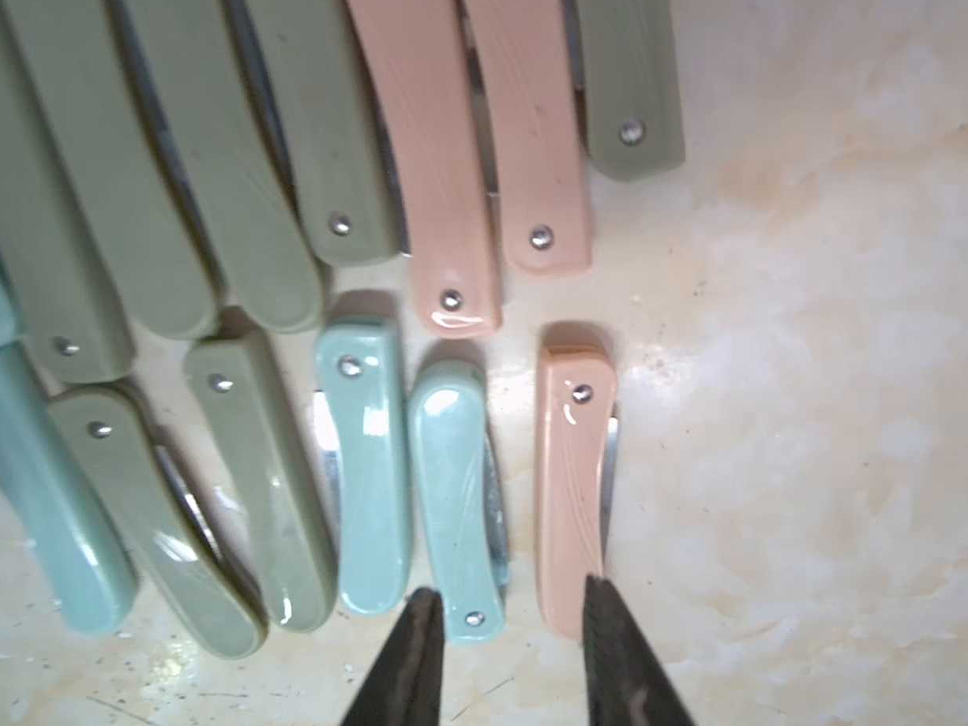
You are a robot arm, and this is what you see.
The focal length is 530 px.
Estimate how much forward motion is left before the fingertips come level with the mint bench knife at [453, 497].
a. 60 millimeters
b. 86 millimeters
a. 60 millimeters
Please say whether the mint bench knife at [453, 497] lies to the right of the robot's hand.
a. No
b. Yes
a. No
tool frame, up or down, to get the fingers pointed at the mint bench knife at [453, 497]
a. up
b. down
b. down
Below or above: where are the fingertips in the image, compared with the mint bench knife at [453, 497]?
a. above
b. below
b. below
